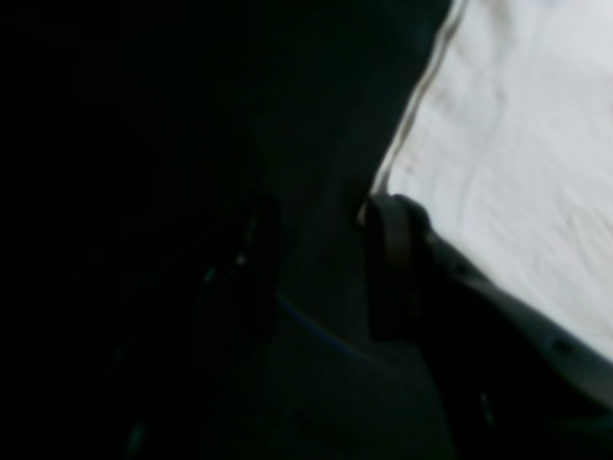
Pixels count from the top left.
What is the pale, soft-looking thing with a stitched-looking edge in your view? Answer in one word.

Cloth

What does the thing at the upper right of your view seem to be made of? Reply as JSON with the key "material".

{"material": "fabric"}

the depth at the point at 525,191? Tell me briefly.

The depth of the point at 525,191 is 204 millimetres.

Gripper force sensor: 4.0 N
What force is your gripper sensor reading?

4.0 N

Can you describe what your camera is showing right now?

A dark, dim view shows the dark fingers of my gripper in front of a black surface, with a pale, whitish piece of what looks like cloth at the upper right.

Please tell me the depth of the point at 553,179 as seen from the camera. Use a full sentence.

In this image, the depth of the point at 553,179 is roughly 216 millimetres.

